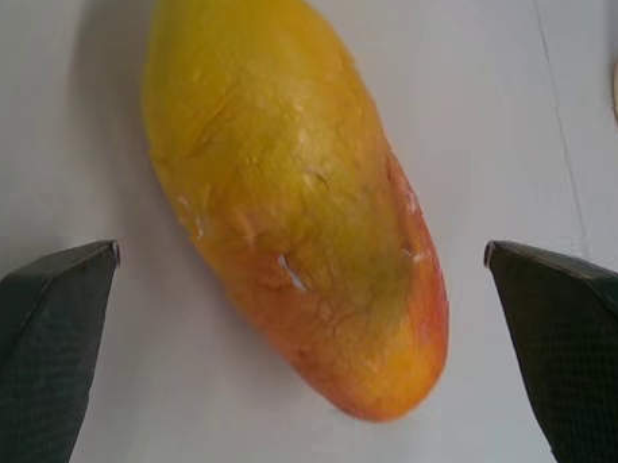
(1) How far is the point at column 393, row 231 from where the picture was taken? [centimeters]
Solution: Around 10.5 cm.
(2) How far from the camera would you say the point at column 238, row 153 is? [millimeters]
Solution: Around 88 mm.
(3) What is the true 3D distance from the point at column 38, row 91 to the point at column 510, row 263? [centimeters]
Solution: Around 9.7 cm.
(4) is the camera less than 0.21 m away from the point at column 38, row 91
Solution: Yes.
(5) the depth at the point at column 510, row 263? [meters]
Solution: Around 0.096 m.
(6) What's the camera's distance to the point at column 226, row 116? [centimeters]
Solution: Around 8.8 cm.
